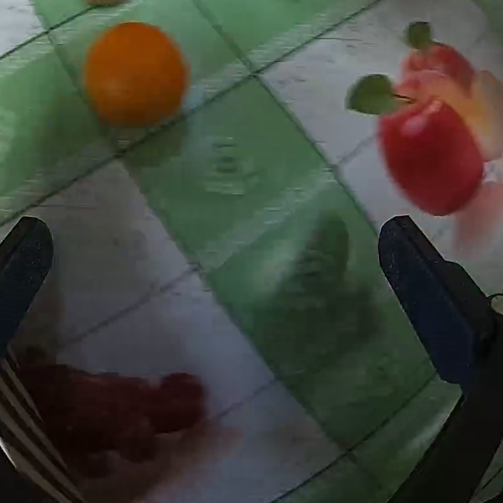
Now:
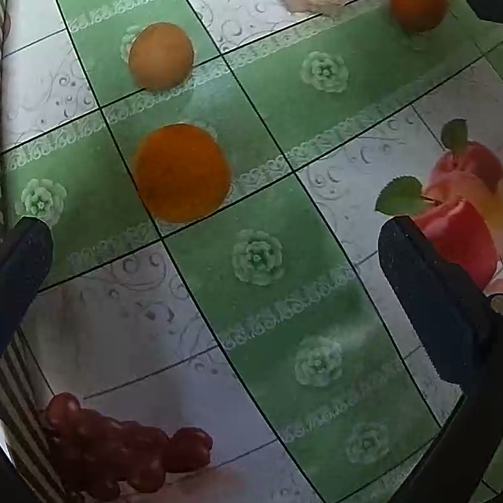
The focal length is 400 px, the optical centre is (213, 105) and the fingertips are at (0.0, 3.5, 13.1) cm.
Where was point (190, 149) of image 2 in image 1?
[143, 55]
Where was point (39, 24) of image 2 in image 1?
out of view
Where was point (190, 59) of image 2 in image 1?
out of view
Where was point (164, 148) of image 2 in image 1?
[116, 57]
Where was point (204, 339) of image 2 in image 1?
[178, 263]
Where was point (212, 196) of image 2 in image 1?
[170, 102]
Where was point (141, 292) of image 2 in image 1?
[103, 214]
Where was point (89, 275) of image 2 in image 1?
[46, 203]
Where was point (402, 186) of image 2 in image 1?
[371, 84]
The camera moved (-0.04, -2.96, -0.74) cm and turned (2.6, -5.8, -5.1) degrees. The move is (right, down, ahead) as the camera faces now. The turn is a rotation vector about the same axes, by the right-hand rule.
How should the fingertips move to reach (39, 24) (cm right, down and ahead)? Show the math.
Match in image 1: out of view, so can't triangulate
Depth ≈ 18.1 cm
Right of the camera ≈ -8.6 cm
Down from the camera ≈ -4.0 cm
Offset = (right, down, depth) − fingertips = (-8.6, -4.0, 18.1) − (0.0, 3.5, 13.1) = (-8.6, -7.5, 5.0) cm
Between the fingers? no
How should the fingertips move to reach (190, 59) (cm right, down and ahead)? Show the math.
Match in image 1: out of view, so can't triangulate
Depth ≈ 15.9 cm
Right of the camera = (x − centre x) × depth ÷ focal length = (190 − 213) × 15.9 ÷ 400 = -0.9 cm
Down from the camera = (y − centre y) × depth ÷ focal length = (59 − 105) × 15.9 ÷ 400 = -1.8 cm
Offset = (right, down, depth) − fingertips = (-0.9, -1.8, 15.9) − (0.0, 3.5, 13.1) = (-0.9, -5.3, 2.8) cm
Between the fingers? no
